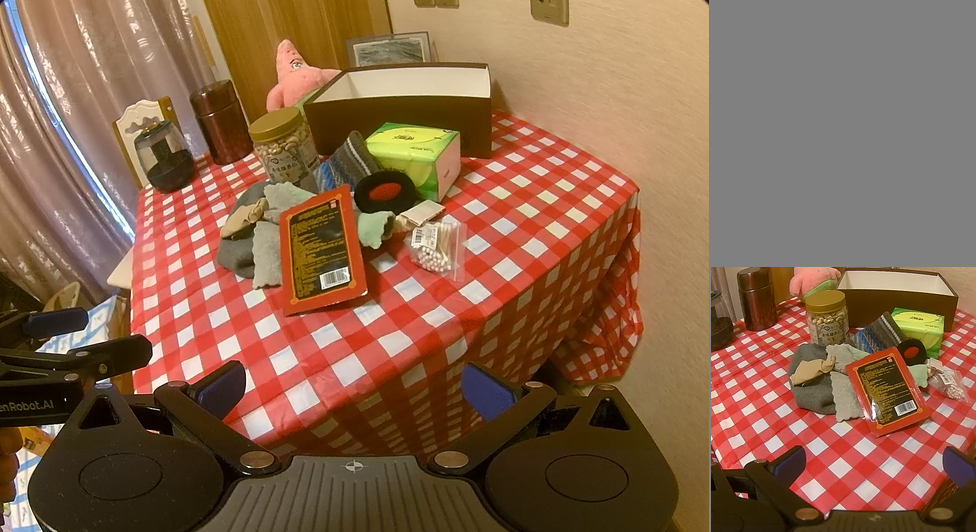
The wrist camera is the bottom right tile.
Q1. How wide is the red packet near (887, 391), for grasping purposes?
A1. 11.0 centimetres.

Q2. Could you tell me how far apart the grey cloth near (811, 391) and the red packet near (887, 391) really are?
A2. 14.2 centimetres.

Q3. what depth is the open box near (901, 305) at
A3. 59.0 centimetres.

